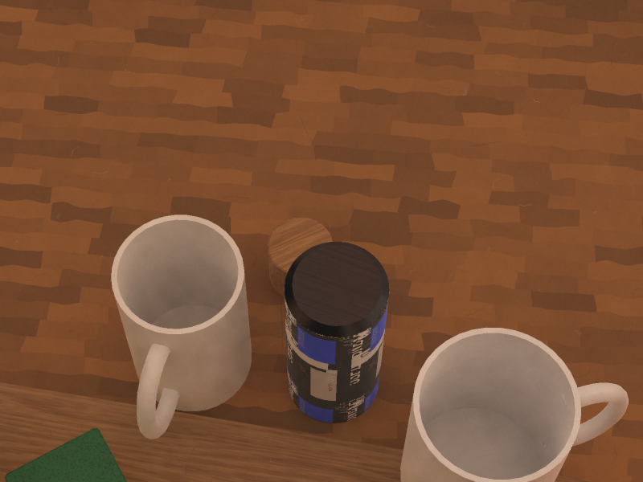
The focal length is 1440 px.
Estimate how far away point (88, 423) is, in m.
0.827
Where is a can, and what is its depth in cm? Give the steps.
Position in the image: (335, 330)
Edges: (286, 332), (384, 332)
Size in pixels = 384 − 286 = 98 px
Actual size ≈ 5.1 cm
Distance = focal length × actual size ÷ size in pixels = 1440 × 5.1 ÷ 98 = 74.9 cm
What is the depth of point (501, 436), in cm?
82.1
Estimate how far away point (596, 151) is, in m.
0.915
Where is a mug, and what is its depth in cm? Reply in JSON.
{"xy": [499, 411], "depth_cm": 82.5}
